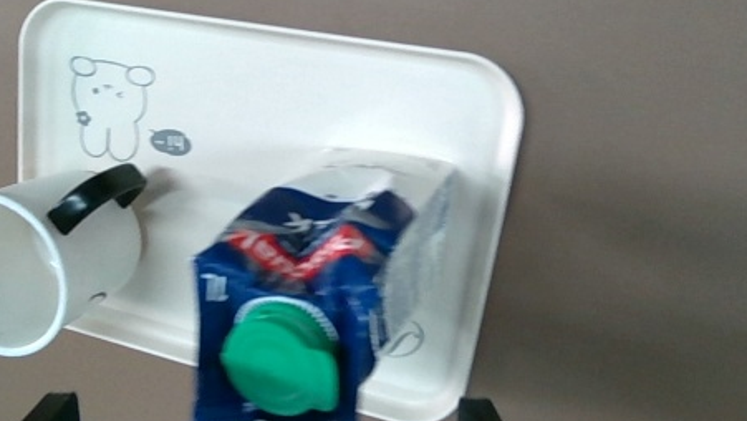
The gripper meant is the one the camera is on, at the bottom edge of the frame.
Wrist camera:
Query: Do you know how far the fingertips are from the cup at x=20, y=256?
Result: 302 millimetres.
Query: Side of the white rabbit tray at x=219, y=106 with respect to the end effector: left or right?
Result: Left.
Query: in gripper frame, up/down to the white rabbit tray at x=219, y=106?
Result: 77 millimetres up.
